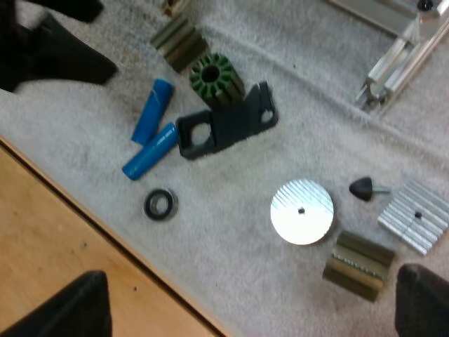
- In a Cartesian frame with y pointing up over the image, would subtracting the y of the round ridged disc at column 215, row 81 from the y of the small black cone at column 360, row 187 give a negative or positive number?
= negative
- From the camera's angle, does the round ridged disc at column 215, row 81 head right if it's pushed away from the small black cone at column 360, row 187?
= no
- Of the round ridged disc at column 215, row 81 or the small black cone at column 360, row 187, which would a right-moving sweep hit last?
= the small black cone
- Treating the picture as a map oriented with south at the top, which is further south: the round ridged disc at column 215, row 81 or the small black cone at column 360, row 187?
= the round ridged disc
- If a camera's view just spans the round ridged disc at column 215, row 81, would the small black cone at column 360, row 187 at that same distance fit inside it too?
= yes
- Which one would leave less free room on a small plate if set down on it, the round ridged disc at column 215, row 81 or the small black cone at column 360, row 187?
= the round ridged disc
